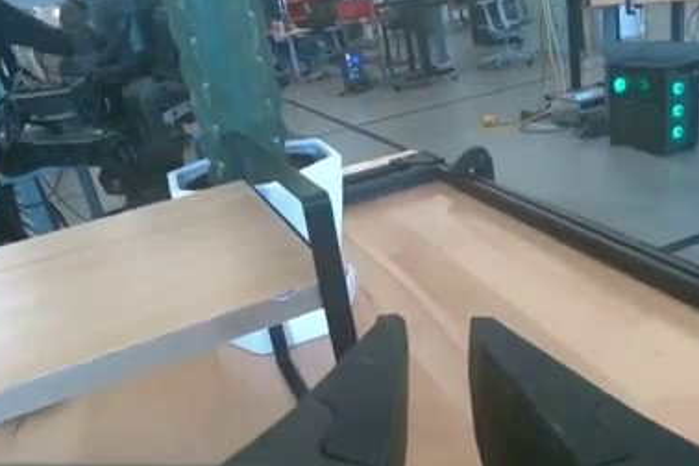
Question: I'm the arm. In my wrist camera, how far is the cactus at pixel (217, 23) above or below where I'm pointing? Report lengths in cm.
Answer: Up: 5.8 cm

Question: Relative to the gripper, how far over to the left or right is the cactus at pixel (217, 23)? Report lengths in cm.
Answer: Left: 13.3 cm

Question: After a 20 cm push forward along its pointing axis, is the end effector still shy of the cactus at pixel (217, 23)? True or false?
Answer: True

